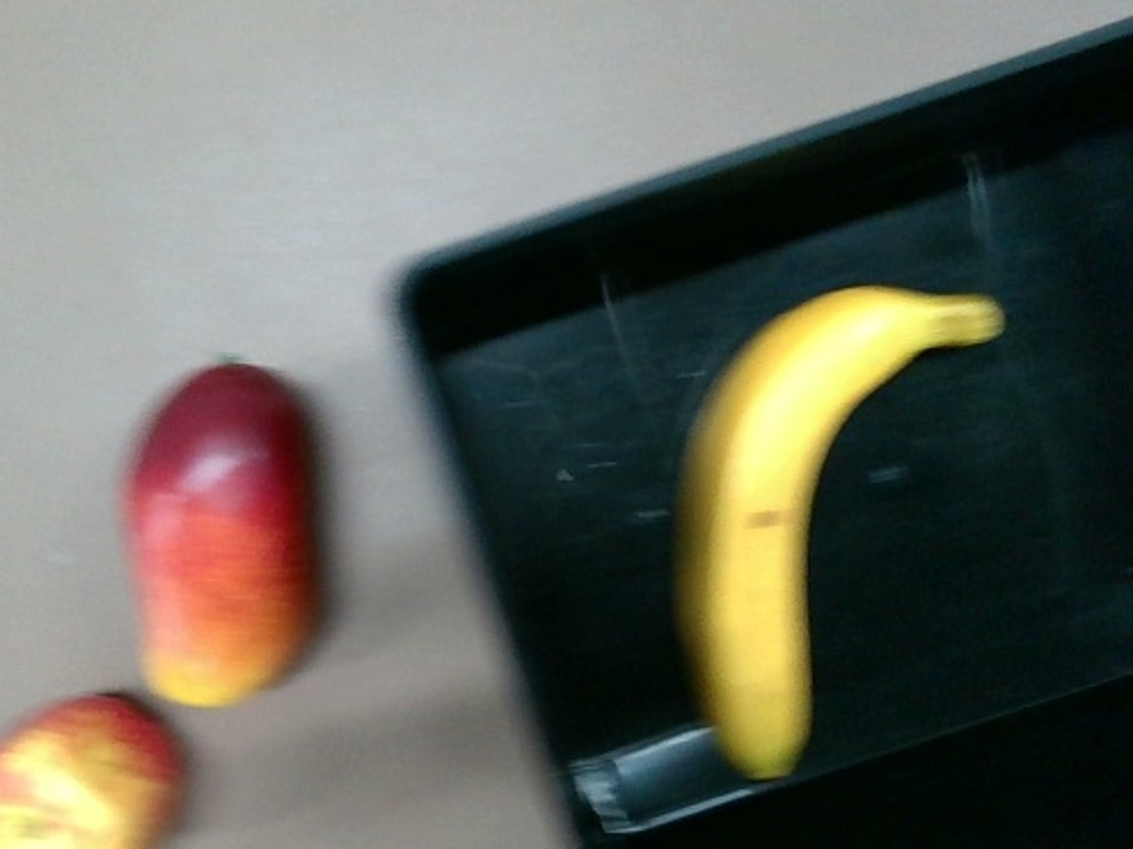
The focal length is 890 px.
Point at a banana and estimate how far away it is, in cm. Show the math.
Position in the image: (772, 417)
Opposite edges: (698, 692), (889, 288)
Apparent span = √((889 − 698)² + (692 − 288)²) = 447 px
True span ≈ 15.8 cm
Distance = focal length × true span / apparent span = 890 × 15.8 / 447 = 31.5 cm
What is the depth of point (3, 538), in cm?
33.5
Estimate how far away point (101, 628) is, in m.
0.343
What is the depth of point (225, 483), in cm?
28.0
